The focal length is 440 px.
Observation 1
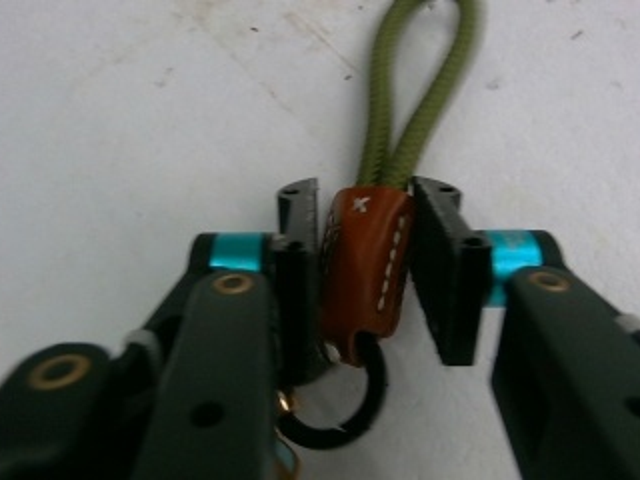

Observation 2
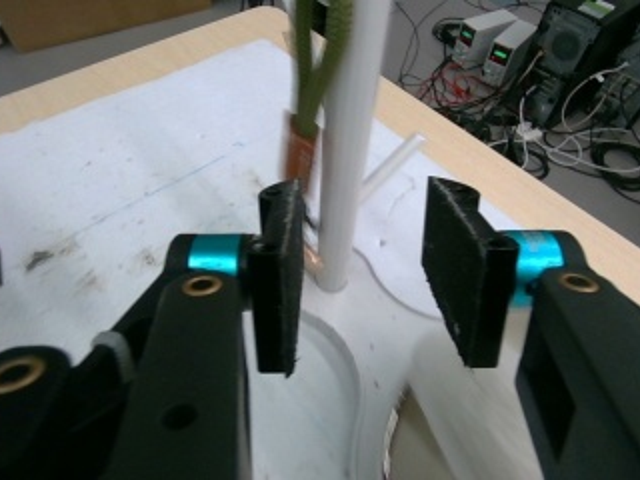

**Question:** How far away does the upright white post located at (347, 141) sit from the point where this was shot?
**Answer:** Somewhere near 18.1 cm.

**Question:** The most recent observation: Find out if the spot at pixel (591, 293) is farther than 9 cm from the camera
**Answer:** no

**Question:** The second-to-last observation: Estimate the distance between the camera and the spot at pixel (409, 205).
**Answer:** Somewhere near 9.4 cm.

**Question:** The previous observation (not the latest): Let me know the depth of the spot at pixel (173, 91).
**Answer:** It's roughly 12.3 cm from the lens.

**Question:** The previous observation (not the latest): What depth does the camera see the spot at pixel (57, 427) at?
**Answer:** Its depth is about 4.9 cm.

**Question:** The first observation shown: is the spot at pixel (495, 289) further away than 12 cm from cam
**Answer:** no

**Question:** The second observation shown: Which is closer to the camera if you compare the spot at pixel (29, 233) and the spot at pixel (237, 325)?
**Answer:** Going with the spot at pixel (237, 325).

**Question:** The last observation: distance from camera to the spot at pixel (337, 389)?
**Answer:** That's 24.7 cm.

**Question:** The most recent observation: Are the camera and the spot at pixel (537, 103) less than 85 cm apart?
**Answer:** no

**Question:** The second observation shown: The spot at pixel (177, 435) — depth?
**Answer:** Around 4.6 cm.

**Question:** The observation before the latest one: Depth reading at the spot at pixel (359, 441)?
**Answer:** 9.8 cm, roughly.

